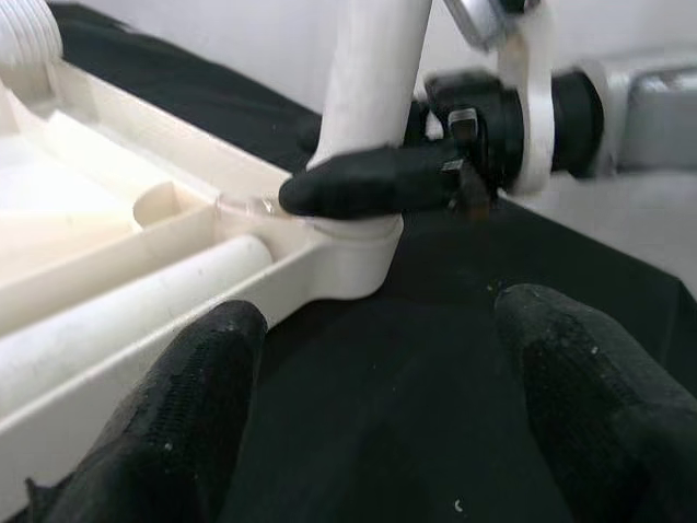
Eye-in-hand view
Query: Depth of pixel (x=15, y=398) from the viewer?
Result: The z-distance from the camera to pixel (x=15, y=398) is 13.1 centimetres.
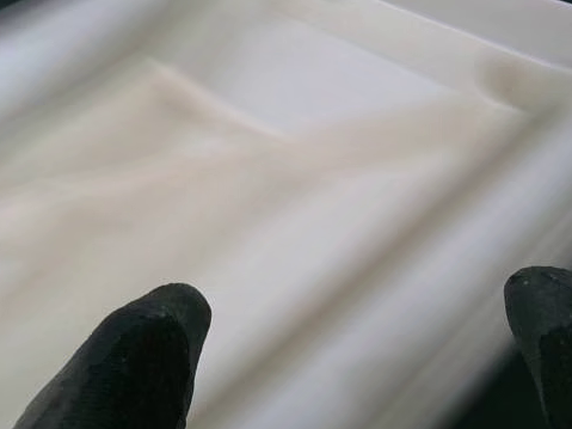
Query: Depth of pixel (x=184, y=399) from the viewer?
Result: The z-distance from the camera to pixel (x=184, y=399) is 8.3 centimetres.
